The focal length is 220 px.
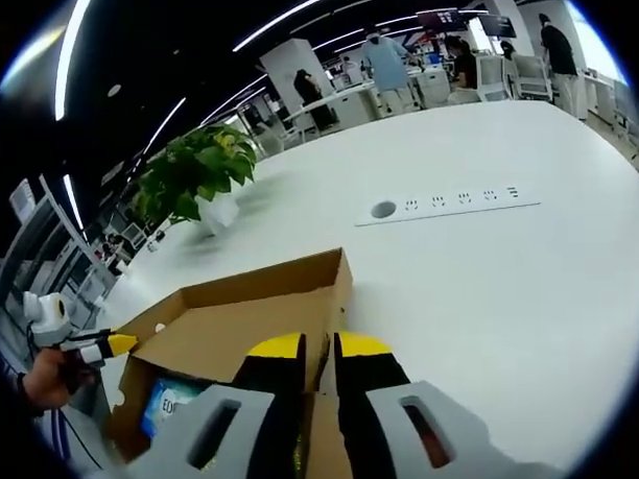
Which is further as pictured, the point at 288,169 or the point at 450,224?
the point at 288,169

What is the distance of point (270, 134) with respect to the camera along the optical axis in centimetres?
438.5

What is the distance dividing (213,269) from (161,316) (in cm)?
18.0

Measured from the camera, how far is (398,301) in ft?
0.70

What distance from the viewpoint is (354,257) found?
0.29 m

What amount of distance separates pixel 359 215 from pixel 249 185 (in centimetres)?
59.0

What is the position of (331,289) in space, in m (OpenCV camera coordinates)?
(0.013, 0.056, 0.242)

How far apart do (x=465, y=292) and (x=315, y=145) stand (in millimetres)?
768

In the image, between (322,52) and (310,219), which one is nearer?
(310,219)

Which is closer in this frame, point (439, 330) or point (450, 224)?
point (439, 330)

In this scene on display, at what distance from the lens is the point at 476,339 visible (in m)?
0.14

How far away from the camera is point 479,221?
22.7 cm

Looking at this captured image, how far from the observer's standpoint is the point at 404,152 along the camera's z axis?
1.458ft

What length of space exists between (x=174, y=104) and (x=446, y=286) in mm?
5868

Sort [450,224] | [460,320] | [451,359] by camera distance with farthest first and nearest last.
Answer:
1. [450,224]
2. [460,320]
3. [451,359]

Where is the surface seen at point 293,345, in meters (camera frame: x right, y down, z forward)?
(-0.012, 0.050, 0.094)

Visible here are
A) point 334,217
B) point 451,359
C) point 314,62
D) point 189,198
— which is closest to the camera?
point 451,359

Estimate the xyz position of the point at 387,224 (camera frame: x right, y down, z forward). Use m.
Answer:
(0.097, -0.021, 0.303)

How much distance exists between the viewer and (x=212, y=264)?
46.0 centimetres

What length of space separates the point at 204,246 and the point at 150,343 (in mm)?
380

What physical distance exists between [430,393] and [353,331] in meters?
0.17

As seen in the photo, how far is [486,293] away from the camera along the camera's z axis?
0.17m

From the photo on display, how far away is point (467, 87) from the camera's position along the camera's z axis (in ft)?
4.42
